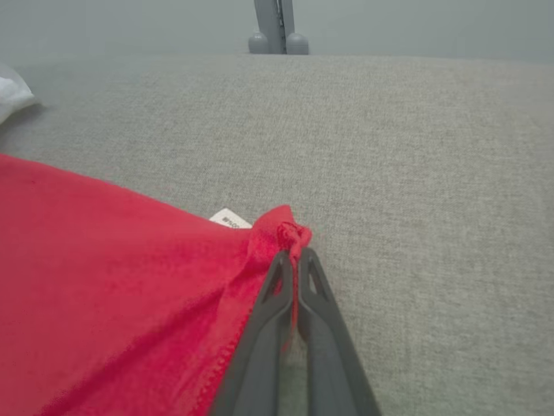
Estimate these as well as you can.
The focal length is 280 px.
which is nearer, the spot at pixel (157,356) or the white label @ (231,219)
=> The spot at pixel (157,356)
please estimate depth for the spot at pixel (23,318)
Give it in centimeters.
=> 11.7 cm
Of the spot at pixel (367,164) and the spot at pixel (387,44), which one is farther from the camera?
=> The spot at pixel (387,44)
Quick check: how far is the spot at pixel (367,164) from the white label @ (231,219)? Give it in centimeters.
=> 7.8 cm
